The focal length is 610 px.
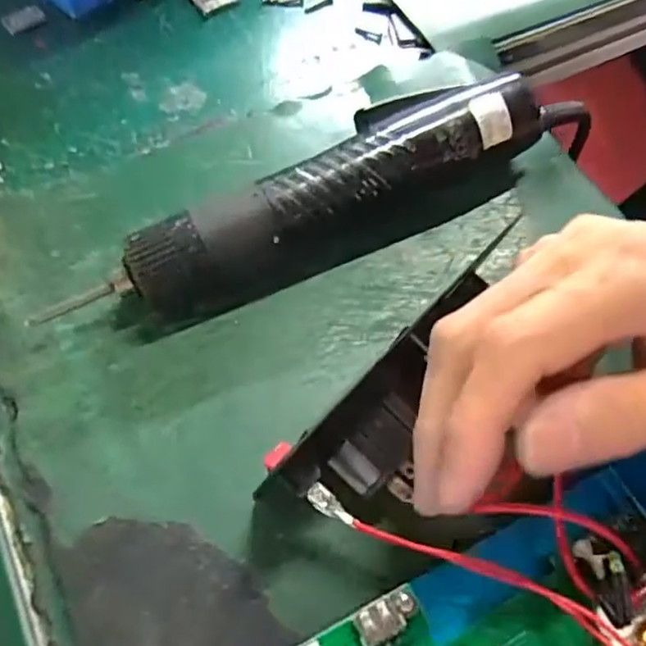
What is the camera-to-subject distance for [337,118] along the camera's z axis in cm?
32.0

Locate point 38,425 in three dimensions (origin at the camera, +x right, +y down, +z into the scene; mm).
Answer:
(-112, 41, 242)

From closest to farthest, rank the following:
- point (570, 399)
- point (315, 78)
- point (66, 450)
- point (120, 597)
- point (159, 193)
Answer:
point (570, 399), point (120, 597), point (66, 450), point (159, 193), point (315, 78)

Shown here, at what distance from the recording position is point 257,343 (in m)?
0.261

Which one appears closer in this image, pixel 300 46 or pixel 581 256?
pixel 581 256

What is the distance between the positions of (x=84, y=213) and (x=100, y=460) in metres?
0.121

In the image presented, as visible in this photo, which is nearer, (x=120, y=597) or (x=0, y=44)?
(x=120, y=597)

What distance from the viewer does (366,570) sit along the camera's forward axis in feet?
0.724

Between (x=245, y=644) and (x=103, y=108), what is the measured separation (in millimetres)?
266

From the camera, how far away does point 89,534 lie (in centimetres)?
22.2

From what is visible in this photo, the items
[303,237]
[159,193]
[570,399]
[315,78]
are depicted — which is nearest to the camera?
[570,399]

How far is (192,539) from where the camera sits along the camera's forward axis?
22.5 centimetres

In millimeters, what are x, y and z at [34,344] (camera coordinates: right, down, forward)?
(-120, 9, 256)

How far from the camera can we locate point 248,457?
0.239 m

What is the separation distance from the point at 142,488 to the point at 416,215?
165 mm

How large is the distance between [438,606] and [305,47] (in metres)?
0.292

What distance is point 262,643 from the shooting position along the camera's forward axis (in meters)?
0.208

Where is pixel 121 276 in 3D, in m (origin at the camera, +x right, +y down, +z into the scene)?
(-0.082, -0.019, 0.251)

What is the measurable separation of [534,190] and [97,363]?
0.218m

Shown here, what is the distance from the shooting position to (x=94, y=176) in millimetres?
302

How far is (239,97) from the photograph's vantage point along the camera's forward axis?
32.9 cm

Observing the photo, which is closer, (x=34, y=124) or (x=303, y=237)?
(x=303, y=237)

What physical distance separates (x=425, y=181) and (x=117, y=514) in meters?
0.185
